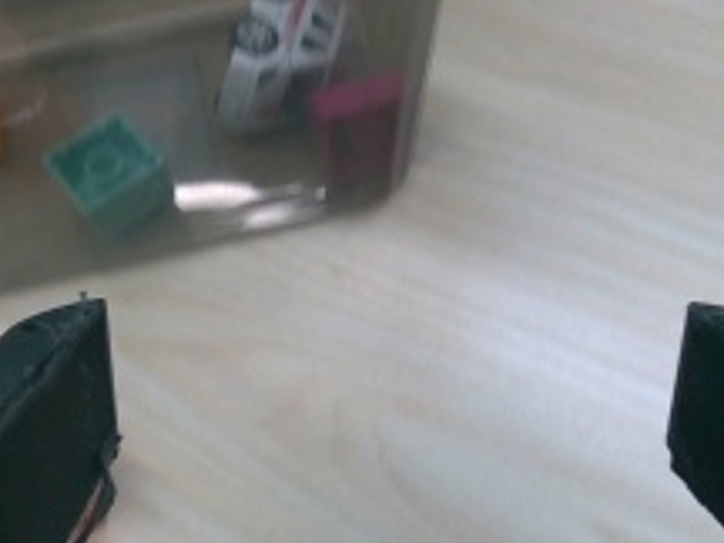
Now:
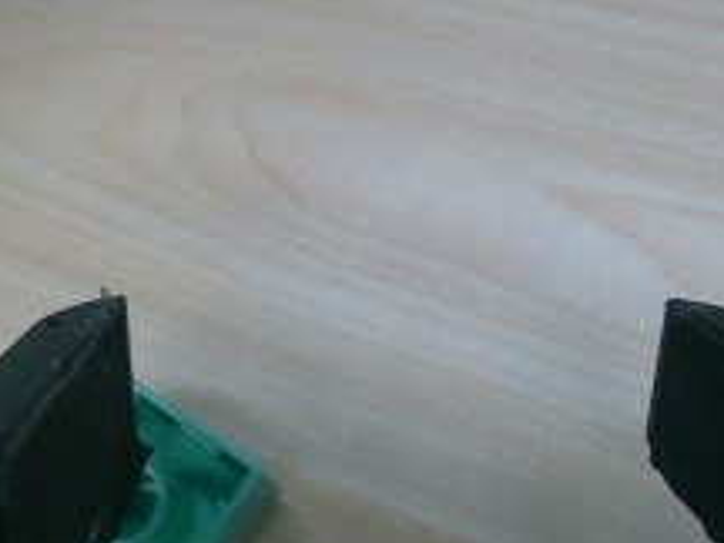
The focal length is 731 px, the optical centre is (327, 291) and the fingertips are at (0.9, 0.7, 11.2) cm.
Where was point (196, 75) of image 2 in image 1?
[343, 385]
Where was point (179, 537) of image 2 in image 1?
out of view
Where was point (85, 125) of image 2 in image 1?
[261, 412]
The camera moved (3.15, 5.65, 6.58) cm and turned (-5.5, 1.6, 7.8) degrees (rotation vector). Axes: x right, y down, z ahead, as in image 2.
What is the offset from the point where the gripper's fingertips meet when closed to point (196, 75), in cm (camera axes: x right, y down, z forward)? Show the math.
In image 1: (343, 385)
Lens distortion: small
Corrected for the turn = (343, 385) rotated by (5.5, -1.6, -7.8) degrees = (330, 313)
Disparity in y = 313 - 75 = 238 px
Pixels from centre = 313 - 291 = 22 px
Depth = (focal length × move down - pixels from centre × move ahead) / disparity = (731 × 5.65 - 22 × 6.58) / 238 = (4130.15 - 144.76) / 238 = 3985.39 / 238 = 16.7 cm
Right of the camera = (x - centre x) × depth / focal length = (196 - 327) × 16.7 / 731 = -3.0 cm
Down from the camera = (y - centre y) × depth / focal length = (75 - 291) × 16.7 / 731 = -4.9 cm
From the fingertips = (right, down, depth) - fingertips = (-3.0, -4.9, 16.7) - (0.9, 0.7, 11.2) = (-3.9, -5.6, 5.5) cm
Between the fingers? no
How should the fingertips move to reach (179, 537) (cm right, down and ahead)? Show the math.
In image 1: out of view, so can't triangulate
Estimated depth ≈ 11.8 cm
Right of the camera = (x - centre x) × depth / focal length = (179 - 327) × 11.8 / 731 = -2.4 cm
Down from the camera = (y - centre y) × depth / focal length = (537 - 291) × 11.8 / 731 = 4.0 cm
From the fingertips = (right, down, depth) - fingertips = (-2.4, 4.0, 11.8) - (0.9, 0.7, 11.2) = (-3.3, 3.3, 0.6) cm
Between the fingers? no
